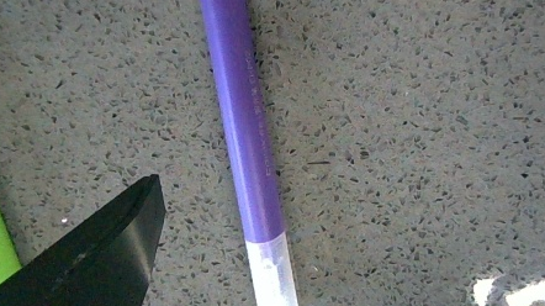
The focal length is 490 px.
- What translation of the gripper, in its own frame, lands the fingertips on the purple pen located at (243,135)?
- 33 mm left / 29 mm down / 63 mm forward
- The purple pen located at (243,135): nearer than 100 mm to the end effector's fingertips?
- yep
